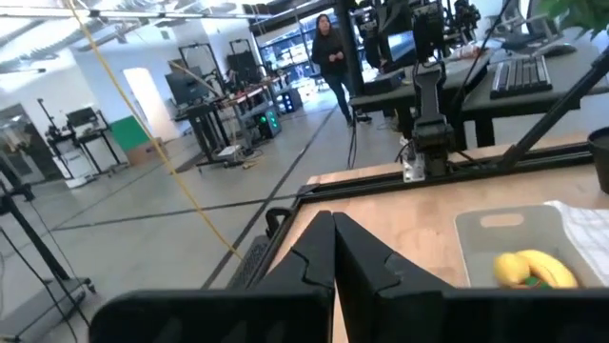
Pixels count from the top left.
**Depth estimate for the point at (x=479, y=171), please. Answer in metres. Roughly is fine.**
0.7

**Could you work out the distance between the point at (x=479, y=171) and the point at (x=20, y=40) in metres? Roughly is fine.**
7.6

**In the actual world, the point at (x=22, y=319) is how far from the point at (x=199, y=217) in metres? Roughly is fine.**
1.6

**Does the point at (x=199, y=217) appear deeper in the image than the point at (x=56, y=239)? Reply YES or NO.**
NO

**I'd like the distance from the camera to the point at (x=163, y=214). Answer in metres. Roughly is fine.**
3.9

**How far does the camera sit from the point at (x=20, y=40) in metres? Roughly is fine.**
5.4

